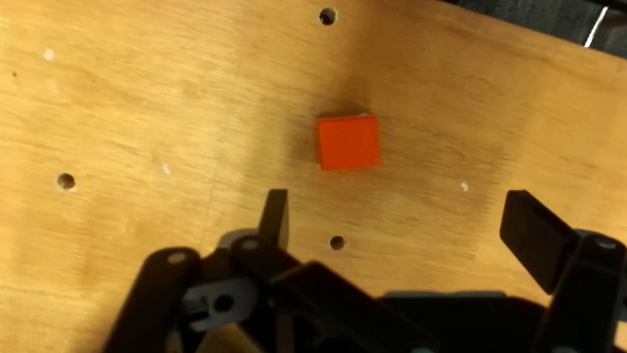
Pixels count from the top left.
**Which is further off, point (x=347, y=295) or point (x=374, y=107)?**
point (x=374, y=107)

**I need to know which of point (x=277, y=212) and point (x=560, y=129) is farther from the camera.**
point (x=560, y=129)

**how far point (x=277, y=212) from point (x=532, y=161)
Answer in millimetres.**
184 millimetres

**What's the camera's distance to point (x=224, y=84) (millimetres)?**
223 millimetres

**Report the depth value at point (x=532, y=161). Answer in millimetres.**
242 millimetres

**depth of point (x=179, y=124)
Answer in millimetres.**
227 millimetres

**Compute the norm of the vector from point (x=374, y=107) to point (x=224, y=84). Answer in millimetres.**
86 millimetres

